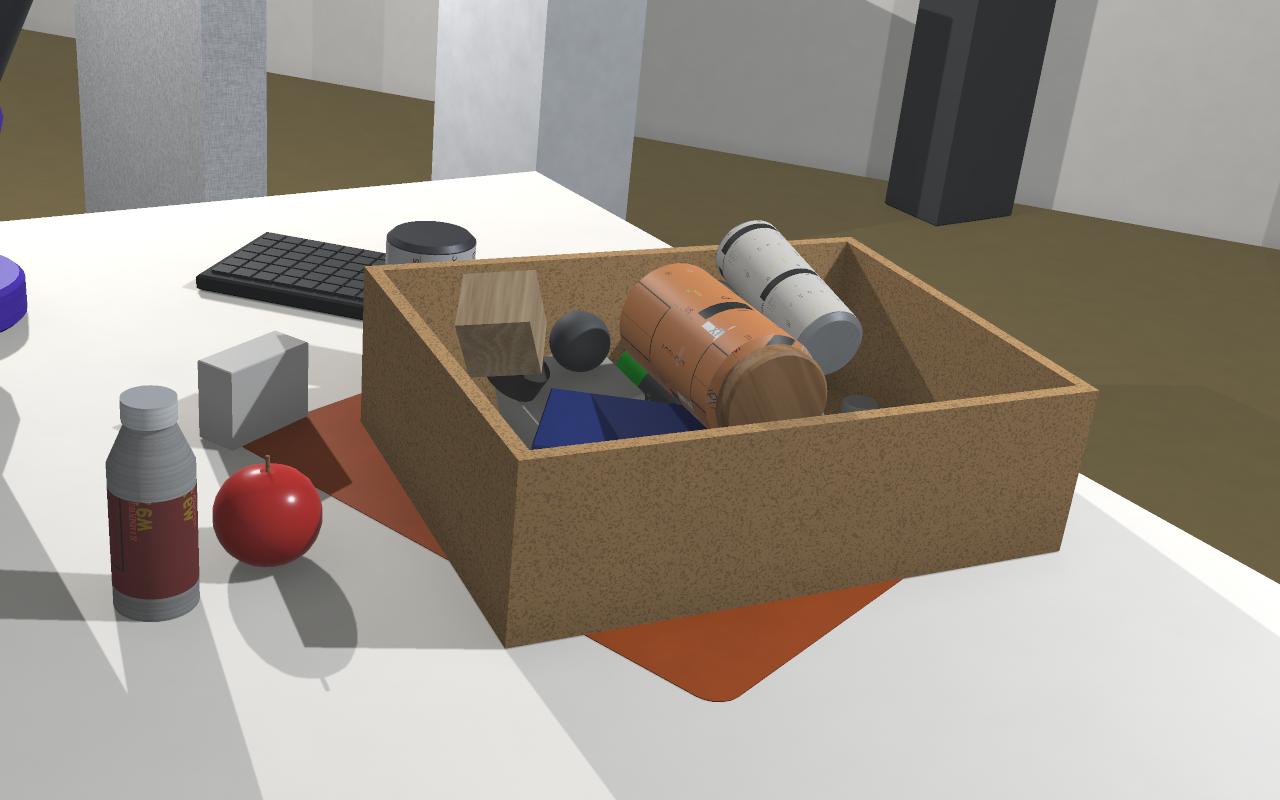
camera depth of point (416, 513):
986 mm
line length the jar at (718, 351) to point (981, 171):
3267 mm
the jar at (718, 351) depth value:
913 mm
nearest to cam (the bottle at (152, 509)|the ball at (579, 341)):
The bottle
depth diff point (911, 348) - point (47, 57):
-3554 mm
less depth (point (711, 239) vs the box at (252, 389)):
The box at (252, 389)
